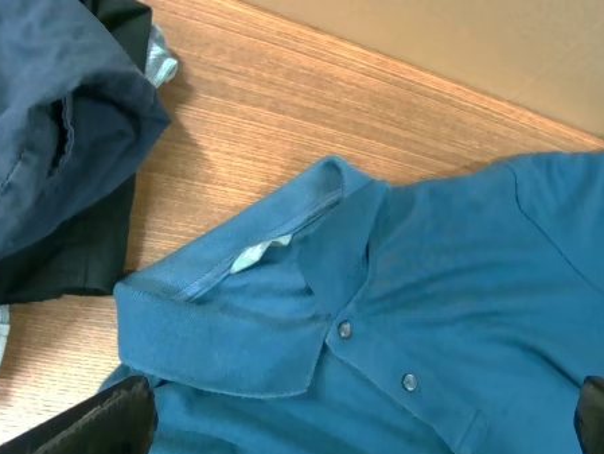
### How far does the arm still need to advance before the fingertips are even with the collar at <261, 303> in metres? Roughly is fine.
0.17

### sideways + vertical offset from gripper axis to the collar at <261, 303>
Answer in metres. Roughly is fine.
left 0.07; down 0.09

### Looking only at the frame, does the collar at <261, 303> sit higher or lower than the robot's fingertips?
higher

